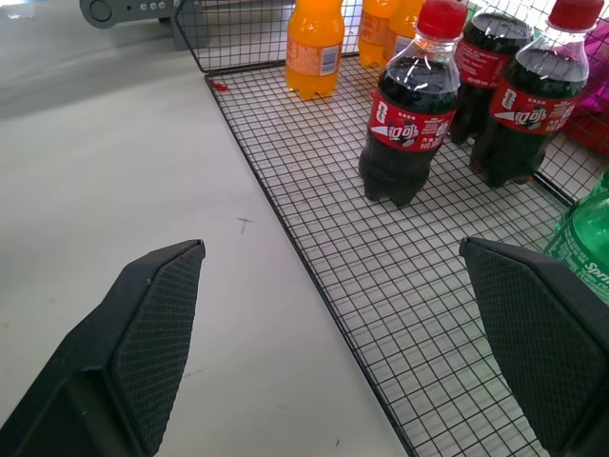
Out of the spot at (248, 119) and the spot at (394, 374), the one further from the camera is the spot at (248, 119).
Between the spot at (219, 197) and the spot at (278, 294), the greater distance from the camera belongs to the spot at (219, 197).
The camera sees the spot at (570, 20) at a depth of 26.0 cm.
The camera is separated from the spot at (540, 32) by 32.1 cm.
